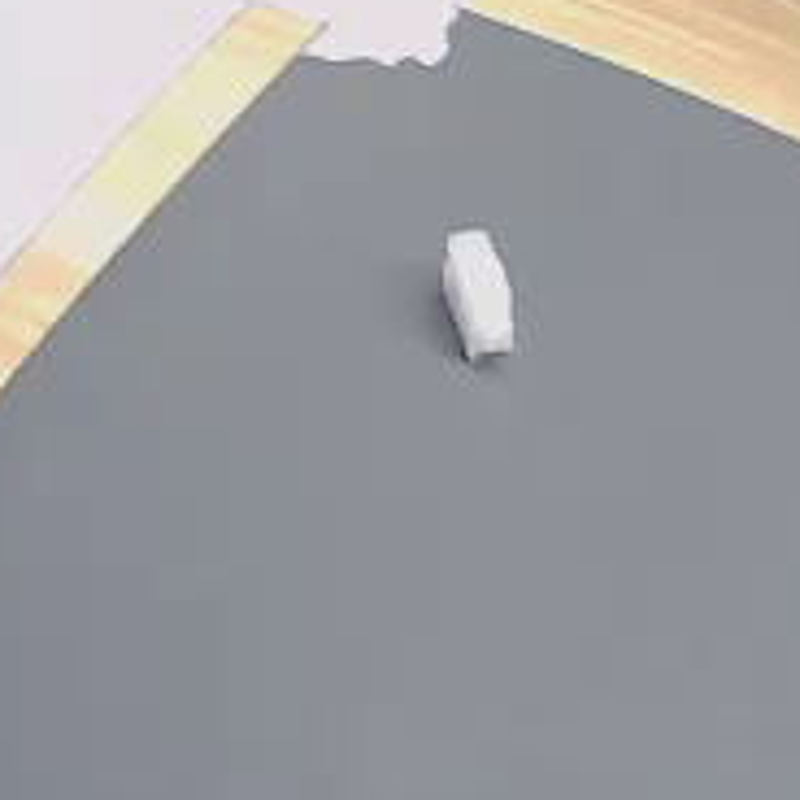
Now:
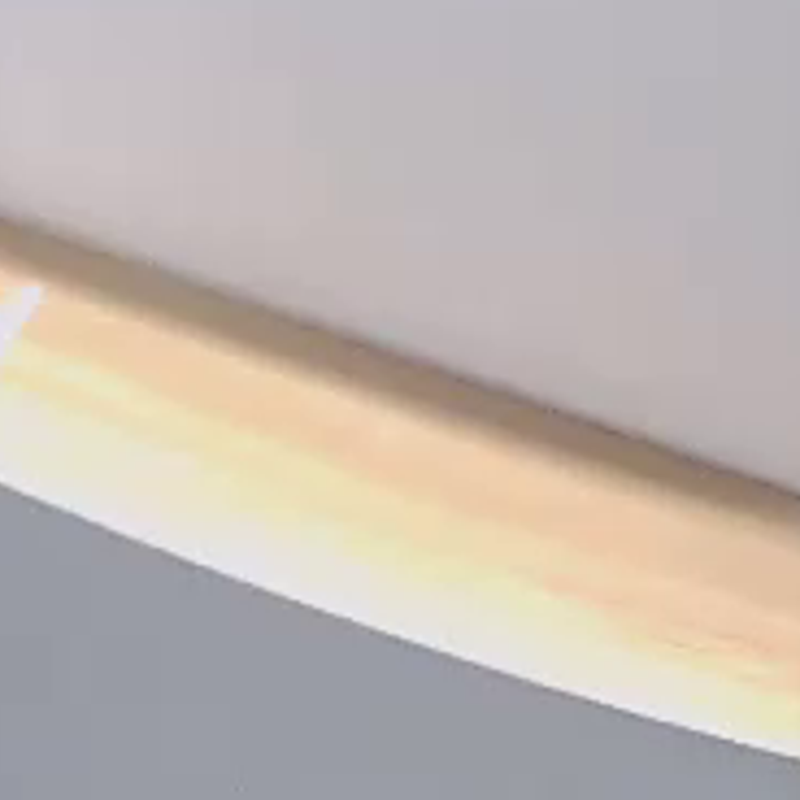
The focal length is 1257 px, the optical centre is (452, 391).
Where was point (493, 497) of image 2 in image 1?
out of view
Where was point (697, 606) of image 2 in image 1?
out of view
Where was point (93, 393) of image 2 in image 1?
out of view
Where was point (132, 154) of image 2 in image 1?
out of view
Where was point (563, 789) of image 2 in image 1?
out of view
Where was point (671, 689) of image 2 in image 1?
out of view
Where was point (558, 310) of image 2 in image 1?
out of view
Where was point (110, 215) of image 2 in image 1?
out of view
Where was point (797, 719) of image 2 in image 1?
out of view
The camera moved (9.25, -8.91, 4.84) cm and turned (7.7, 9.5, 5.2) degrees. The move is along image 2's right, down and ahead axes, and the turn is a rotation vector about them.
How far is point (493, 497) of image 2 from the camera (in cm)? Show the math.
Same point in image 1: out of view, so can't triangulate
Depth ≈ 38.1 cm
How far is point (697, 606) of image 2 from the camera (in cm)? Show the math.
Same point in image 1: out of view, so can't triangulate
Depth ≈ 36.1 cm
